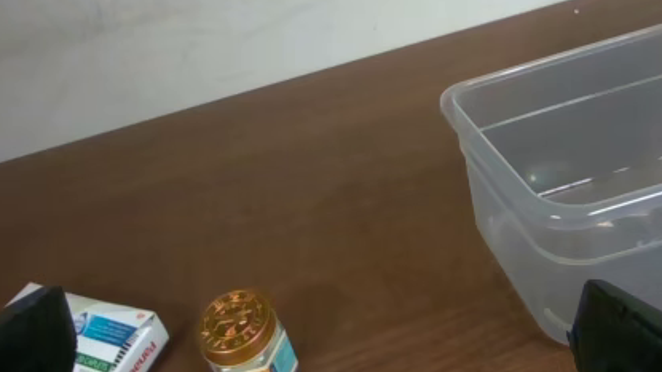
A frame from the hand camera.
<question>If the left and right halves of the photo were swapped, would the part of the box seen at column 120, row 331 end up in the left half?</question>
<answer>no</answer>
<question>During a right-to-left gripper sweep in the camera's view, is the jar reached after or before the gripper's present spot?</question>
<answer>after</answer>
